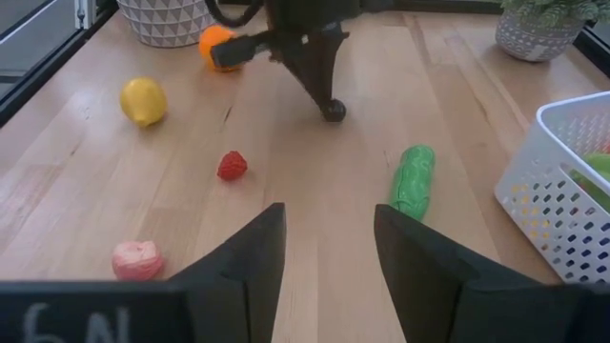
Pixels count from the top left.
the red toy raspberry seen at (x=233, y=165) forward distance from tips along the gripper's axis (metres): 0.160
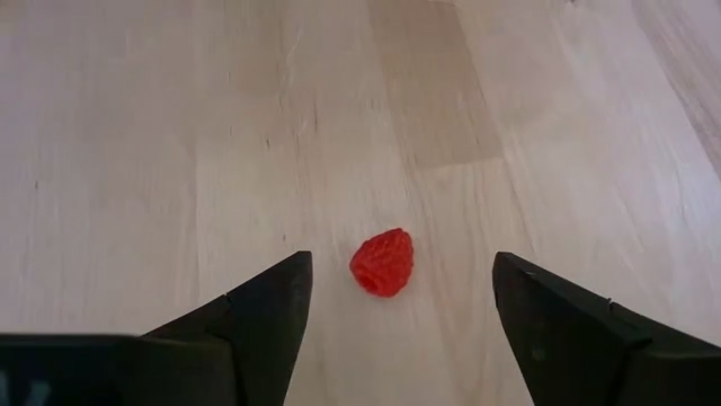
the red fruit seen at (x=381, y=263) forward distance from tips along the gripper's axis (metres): 0.021
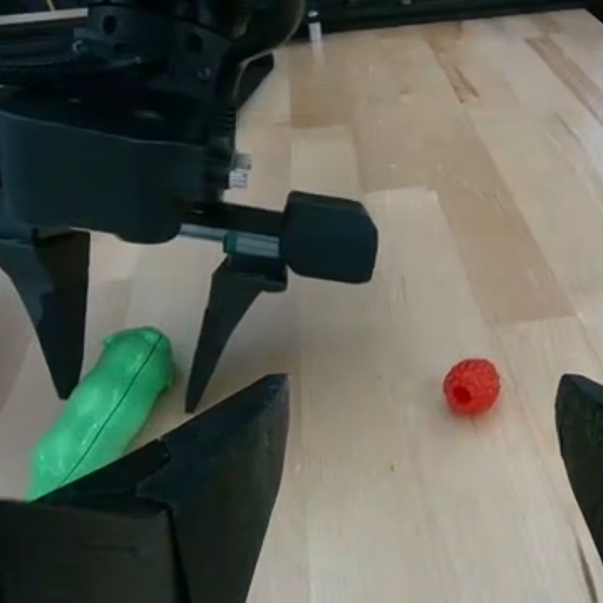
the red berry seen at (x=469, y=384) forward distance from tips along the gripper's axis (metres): 0.107
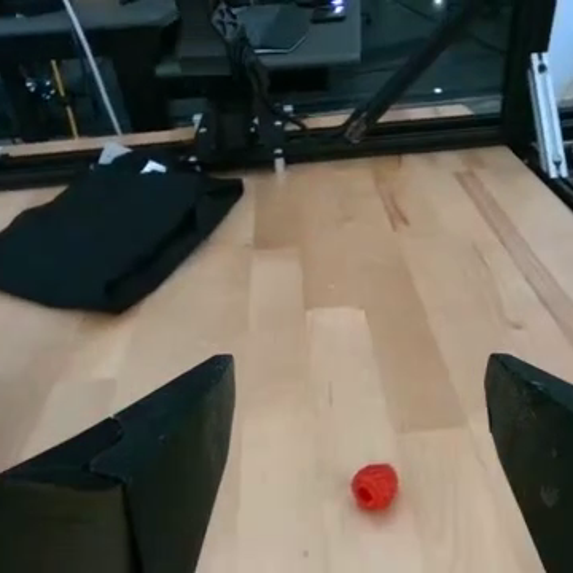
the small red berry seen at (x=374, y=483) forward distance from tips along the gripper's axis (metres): 0.124
